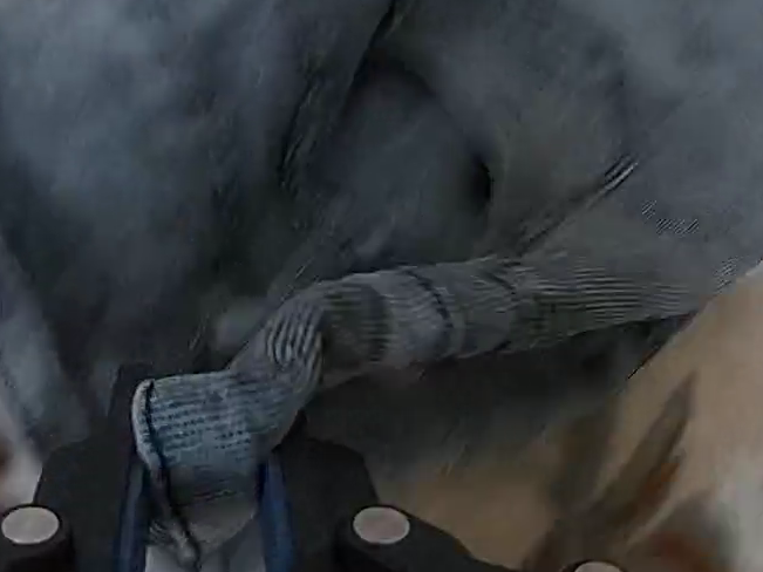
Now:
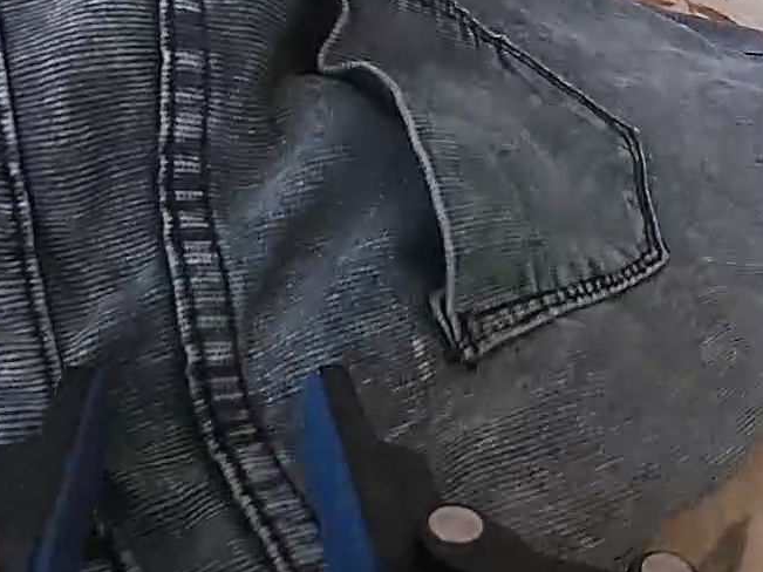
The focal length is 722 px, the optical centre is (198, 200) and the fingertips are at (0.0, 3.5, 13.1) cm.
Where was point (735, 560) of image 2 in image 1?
[687, 405]
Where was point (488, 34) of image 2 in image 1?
out of view
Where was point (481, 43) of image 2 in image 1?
[494, 4]
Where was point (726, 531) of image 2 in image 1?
[679, 384]
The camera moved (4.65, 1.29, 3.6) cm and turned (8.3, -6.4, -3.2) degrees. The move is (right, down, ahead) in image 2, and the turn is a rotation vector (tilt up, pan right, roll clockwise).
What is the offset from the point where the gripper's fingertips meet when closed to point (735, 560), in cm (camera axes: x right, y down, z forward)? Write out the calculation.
Match in image 1: (687, 405)
Lens distortion: too large to triangulate
Estimated depth ≈ 14.0 cm
Right of the camera ≈ 14.9 cm
Down from the camera ≈ 10.0 cm
From the fingertips = (right, down, depth) - fingertips = (14.9, 10.0, 14.0) - (0.0, 3.5, 13.1) = (14.9, 6.5, 0.9) cm
Between the fingers? no
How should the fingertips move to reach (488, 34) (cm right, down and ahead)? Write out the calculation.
Match in image 1: out of view, so can't triangulate
Estimated depth ≈ 19.8 cm
Right of the camera ≈ 8.6 cm
Down from the camera ≈ -4.9 cm
From the fingertips = (right, down, depth) - fingertips = (8.6, -4.9, 19.8) - (0.0, 3.5, 13.1) = (8.6, -8.4, 6.7) cm
Between the fingers? no
